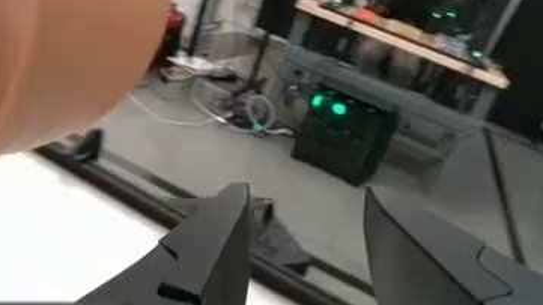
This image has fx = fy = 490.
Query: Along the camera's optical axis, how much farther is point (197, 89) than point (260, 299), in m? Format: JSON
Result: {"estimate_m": 2.76}
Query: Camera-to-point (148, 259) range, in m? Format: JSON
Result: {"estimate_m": 0.07}
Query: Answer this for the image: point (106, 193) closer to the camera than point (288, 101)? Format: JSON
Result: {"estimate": true}
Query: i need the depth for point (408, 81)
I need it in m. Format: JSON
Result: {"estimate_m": 3.02}
